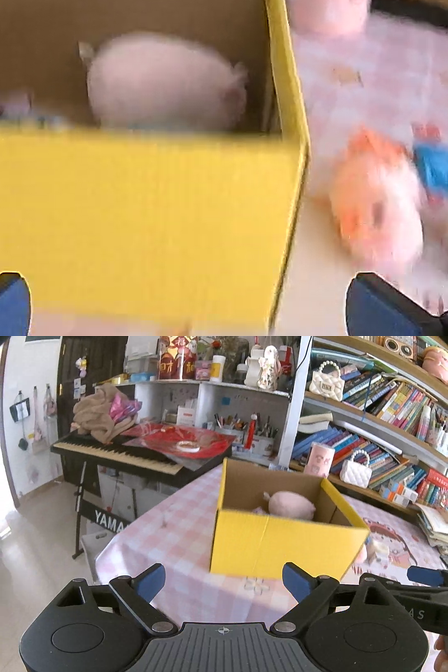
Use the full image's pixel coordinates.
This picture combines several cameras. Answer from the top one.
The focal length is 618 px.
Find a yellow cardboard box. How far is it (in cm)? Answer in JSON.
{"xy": [76, 216], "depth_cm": 26.7}
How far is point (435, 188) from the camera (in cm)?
40.7
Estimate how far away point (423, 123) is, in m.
0.486
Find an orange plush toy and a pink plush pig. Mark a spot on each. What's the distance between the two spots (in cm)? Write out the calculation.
Orange plush toy: pixel (376, 203), depth ≈ 33.4 cm
Pink plush pig: pixel (166, 80), depth ≈ 39.7 cm
Difference across the image ≈ 14.1 cm
Depth difference = 39.7 - 33.4 = 6.3 cm
Total distance = √(difference across the image² + depth difference²) = √(14.1² + 6.3²) = 15.4 cm
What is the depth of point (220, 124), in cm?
41.2
